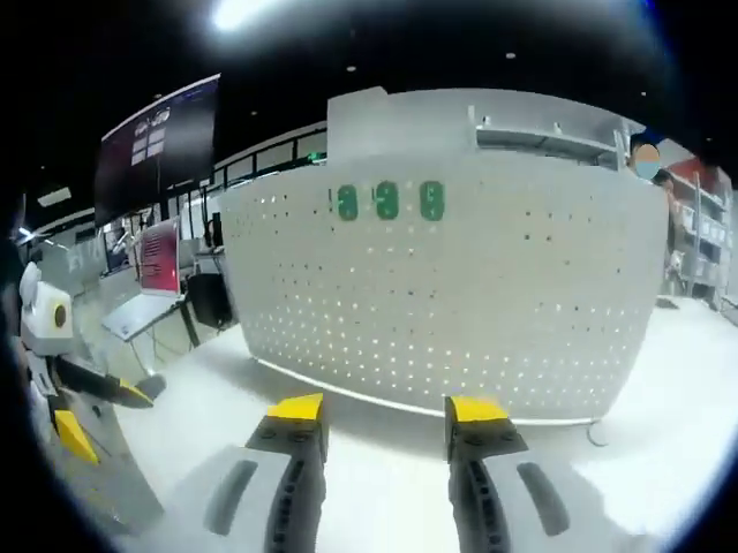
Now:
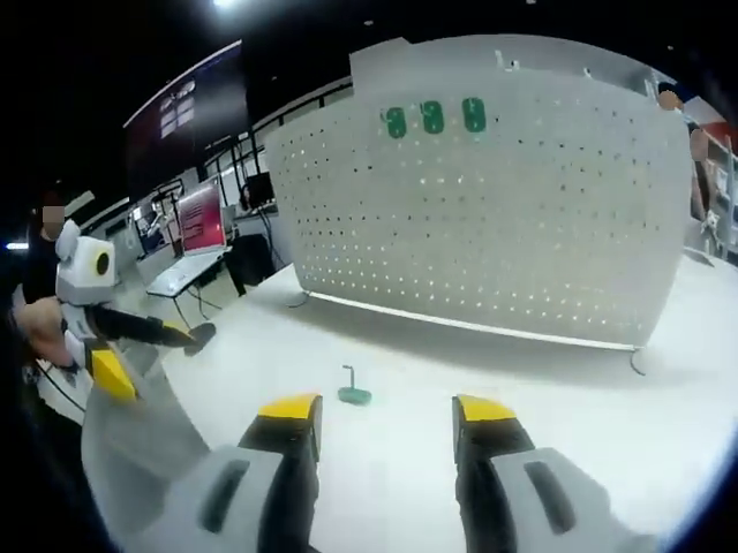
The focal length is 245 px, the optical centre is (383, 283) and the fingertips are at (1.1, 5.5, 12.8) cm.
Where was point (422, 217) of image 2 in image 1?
[371, 304]
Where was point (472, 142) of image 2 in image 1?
[427, 232]
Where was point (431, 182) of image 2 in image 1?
[382, 271]
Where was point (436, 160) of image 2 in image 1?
[387, 249]
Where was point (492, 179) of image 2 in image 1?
[449, 269]
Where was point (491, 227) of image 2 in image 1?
[444, 319]
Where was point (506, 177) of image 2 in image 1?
[464, 268]
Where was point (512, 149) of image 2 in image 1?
[471, 238]
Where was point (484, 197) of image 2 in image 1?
[439, 287]
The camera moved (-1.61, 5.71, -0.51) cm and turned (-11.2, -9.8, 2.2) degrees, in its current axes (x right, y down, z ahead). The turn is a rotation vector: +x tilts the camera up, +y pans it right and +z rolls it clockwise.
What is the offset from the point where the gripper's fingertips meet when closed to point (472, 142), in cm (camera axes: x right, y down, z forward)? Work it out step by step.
Same point in image 1: (427, 232)
Lens distortion: too large to triangulate
Depth: about 24.1 cm
Right of the camera: about 10.6 cm
Down from the camera: about -16.8 cm
From the fingertips = (right, down, depth) - fingertips = (10.6, -16.8, 24.1) - (1.1, 5.5, 12.8) = (9.5, -22.3, 11.3) cm
Between the fingers? no
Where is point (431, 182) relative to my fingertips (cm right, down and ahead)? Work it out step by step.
Same point in image 1: (382, 271)
Lens distortion: too large to triangulate
Depth: about 29.4 cm
Right of the camera: about 6.3 cm
Down from the camera: about -13.1 cm
From the fingertips = (right, down, depth) - fingertips = (6.3, -13.1, 29.4) - (1.1, 5.5, 12.8) = (5.2, -18.6, 16.6) cm
Between the fingers? no
